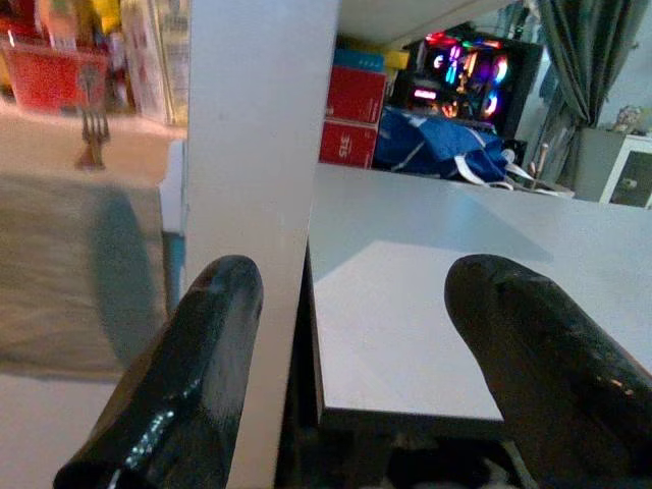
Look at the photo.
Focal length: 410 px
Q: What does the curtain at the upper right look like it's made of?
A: It looks like it's made of a grey fabric.
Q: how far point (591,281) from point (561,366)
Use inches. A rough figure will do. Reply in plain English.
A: ~20in
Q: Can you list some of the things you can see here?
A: White post, white tabletop, fork, red basket, red boxes, blue bag, curtain, colorful lights
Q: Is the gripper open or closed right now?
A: The gripper is open, with its two black fingers spread apart.
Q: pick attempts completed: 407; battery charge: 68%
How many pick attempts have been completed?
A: 407 pick attempts have been completed.
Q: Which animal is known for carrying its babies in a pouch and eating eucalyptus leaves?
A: The koala carries its babies in a pouch and eats eucalyptus leaves.
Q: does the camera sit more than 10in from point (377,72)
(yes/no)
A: Yes.
